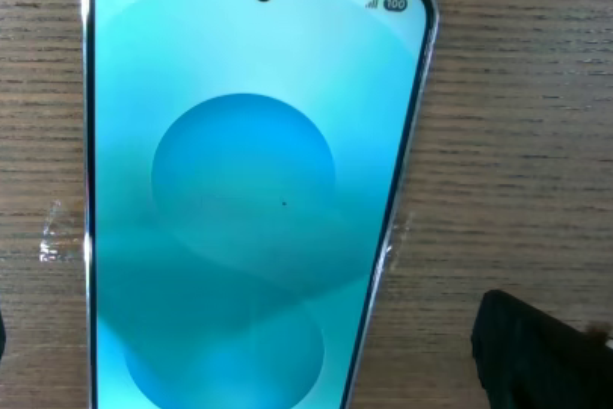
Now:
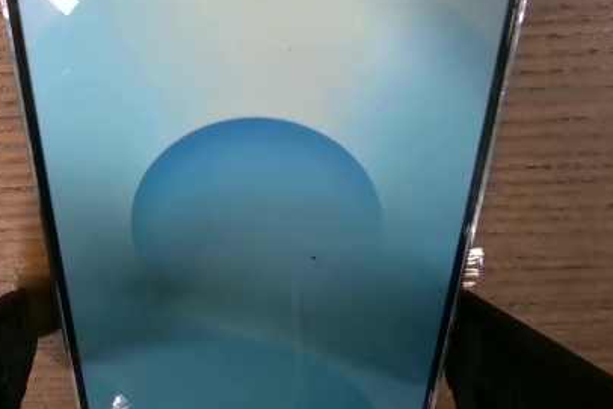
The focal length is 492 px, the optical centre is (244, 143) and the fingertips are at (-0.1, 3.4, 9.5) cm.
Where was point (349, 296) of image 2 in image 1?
[308, 237]
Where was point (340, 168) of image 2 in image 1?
[307, 136]
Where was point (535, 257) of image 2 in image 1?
[445, 222]
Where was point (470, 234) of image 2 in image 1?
[397, 195]
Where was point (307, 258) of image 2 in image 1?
[279, 203]
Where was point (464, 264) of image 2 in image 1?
[392, 219]
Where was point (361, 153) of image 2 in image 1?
[323, 126]
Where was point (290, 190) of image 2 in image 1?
[272, 150]
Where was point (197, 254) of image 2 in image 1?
[198, 195]
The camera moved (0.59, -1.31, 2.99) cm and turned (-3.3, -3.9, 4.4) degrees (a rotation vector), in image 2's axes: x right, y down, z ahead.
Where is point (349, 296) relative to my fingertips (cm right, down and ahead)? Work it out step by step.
In image 1: (308, 237)
Lens distortion: small
Without the rotation = (308, 237) rotated by (3.3, 3.9, -4.4) degrees = (348, 202)
Parallax in y = 202 - 296 = -94 px
Pixels from centre = 202 - 143 = 59 px
Depth = (focal length × move down - pixels from centre × move ahead) / parallax = (492 × (-1.31) - 59 × 2.99) / (-94) = (-644.52 - 176.41) / (-94) = -820.93 / (-94) = 8.7 cm
Right of the camera = (x - centre x) × depth / focal length = (349 - 244) × 8.7 / 492 = 1.9 cm
Down from the camera = (y - centre y) × depth / focal length = (296 - 143) × 8.7 / 492 = 2.7 cm
Offset = (right, down, depth) - fingertips = (1.9, 2.7, 8.7) - (-0.1, 3.4, 9.5) = (2.0, -0.7, -0.8) cm
Between the fingers? yes
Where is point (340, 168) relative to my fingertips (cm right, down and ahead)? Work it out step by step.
In image 1: (307, 136)
Lens distortion: small
Without the rotation = (307, 136) rotated by (3.3, 3.9, -4.4) degrees = (340, 101)
Parallax in y = 101 - 168 = -67 px
Pixels from centre = 101 - 143 = -42 px
Depth = (focal length × move down - pixels from centre × move ahead) / parallax = (492 × (-1.31) - (-42) × 2.99) / (-67) = (-644.52 - (-125.58)) / (-67) = -518.94 / (-67) = 7.7 cm
Right of the camera = (x - centre x) × depth / focal length = (340 - 244) × 7.7 / 492 = 1.5 cm
Down from the camera = (y - centre y) × depth / focal length = (168 - 143) × 7.7 / 492 = 0.4 cm
Offset = (right, down, depth) - fingertips = (1.5, 0.4, 7.7) - (-0.1, 3.4, 9.5) = (1.6, -3.0, -1.8) cm
Between the fingers? no
